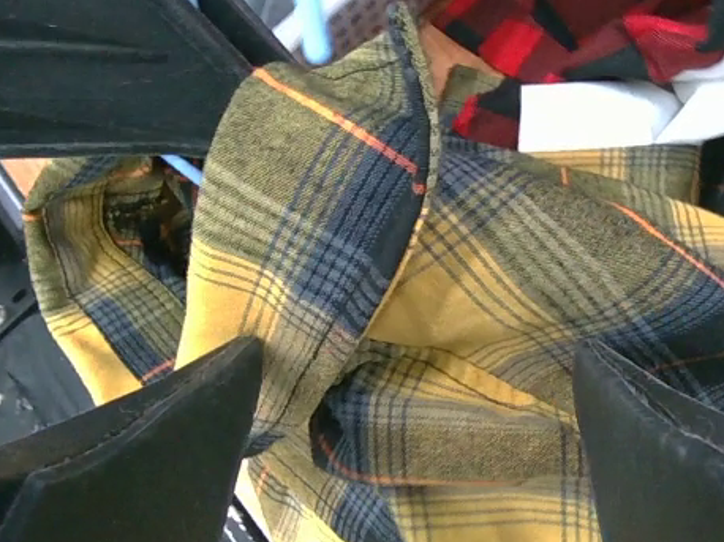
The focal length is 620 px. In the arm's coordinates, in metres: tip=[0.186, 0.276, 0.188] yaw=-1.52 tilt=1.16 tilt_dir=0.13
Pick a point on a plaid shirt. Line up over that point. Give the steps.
Plaid shirt: pixel (422, 274)
Where the gripper would land: (422, 360)
Gap right in the image ≈ 0.005 m
Gap up in the image ≈ 0.016 m
Image right, in the arm's axes = (cos(yaw), sin(yaw)) = (cos(-1.52), sin(-1.52)) = (0.051, -0.999)
Image up, in the arm's axes = (-sin(yaw), cos(yaw)) = (0.999, 0.051)
Move = gap right × image right + gap up × image up = 0.005 × (0.051, -0.999) + 0.016 × (0.999, 0.051) = (0.016, -0.004) m
Goal = tip + move = (0.186, 0.276) + (0.016, -0.004) = (0.202, 0.272) m
Distance to move = √(0.016² + (-0.004)²) = 0.016 m
Lined up before moving (within 0.02 m)? 0.016 < 0.02, so yes
